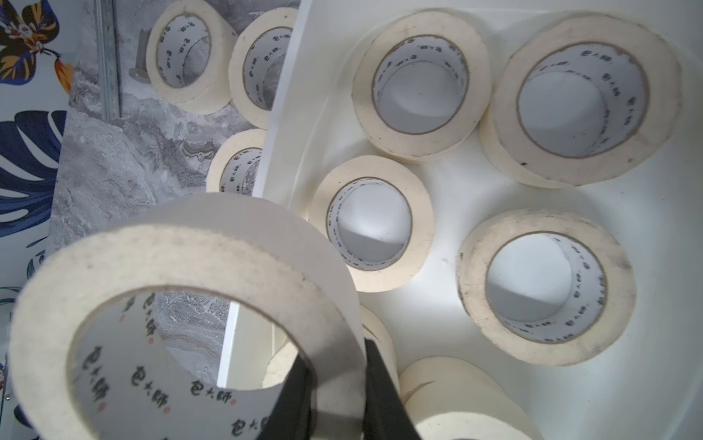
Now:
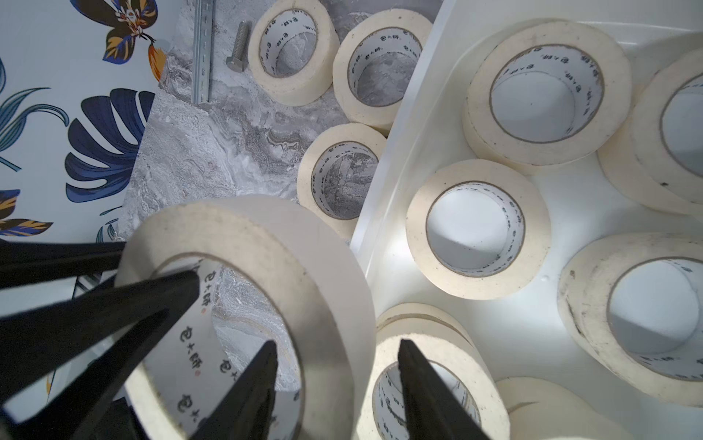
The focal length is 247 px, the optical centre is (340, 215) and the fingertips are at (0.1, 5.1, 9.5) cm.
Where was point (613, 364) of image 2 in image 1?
[493, 337]
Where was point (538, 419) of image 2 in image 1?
[433, 398]
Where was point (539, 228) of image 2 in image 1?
[424, 217]
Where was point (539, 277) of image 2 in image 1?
[437, 262]
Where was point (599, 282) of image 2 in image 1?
[477, 262]
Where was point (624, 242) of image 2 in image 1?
[496, 223]
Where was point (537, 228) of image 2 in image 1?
[422, 217]
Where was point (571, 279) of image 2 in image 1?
[460, 261]
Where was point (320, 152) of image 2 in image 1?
[226, 161]
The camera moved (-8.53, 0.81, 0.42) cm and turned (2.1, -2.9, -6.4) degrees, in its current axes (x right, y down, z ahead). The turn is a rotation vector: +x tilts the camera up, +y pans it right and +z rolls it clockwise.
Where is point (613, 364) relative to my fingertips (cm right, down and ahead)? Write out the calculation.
In image 1: (493, 337)
Lens distortion: small
With the camera's turn undone = (493, 337) rotated by (-2.1, 2.9, 6.4) degrees = (498, 371)
Shift in x = 498 - 613 = -115 px
Pixels from centre = 498 - 340 = 158 px
Depth = (focal length * move right - pixels from centre * move ahead) / shift = (247 * (-8.53) - 158 * 0.42) / (-115) = (-2106.91 - 66.36) / (-115) = -2173.27 / (-115) = 18.9 cm
Right of the camera ~ 21.0 cm
Down from the camera ~ 10.6 cm
From the fingertips = (right, down, depth) - fingertips = (21.0, 10.6, 18.9) - (0.1, 5.1, 9.5) = (20.9, 5.5, 9.4) cm
Between the fingers? no
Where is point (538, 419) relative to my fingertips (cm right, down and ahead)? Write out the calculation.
In image 1: (433, 398)
Lens distortion: small
With the camera's turn undone = (433, 398) rotated by (-2.1, 2.9, 6.4) degrees = (428, 427)
Shift in x = 428 - 538 = -110 px
Pixels from centre = 428 - 340 = 88 px
Depth = (focal length * move right - pixels from centre * move ahead) / shift = (247 * (-8.53) - 88 * 0.42) / (-110) = (-2106.91 - 36.96) / (-110) = -2143.87 / (-110) = 19.5 cm
Right of the camera ~ 15.7 cm
Down from the camera ~ 15.1 cm
From the fingertips = (right, down, depth) - fingertips = (15.7, 15.1, 19.5) - (0.1, 5.1, 9.5) = (15.6, 10.0, 10.0) cm
Between the fingers? no
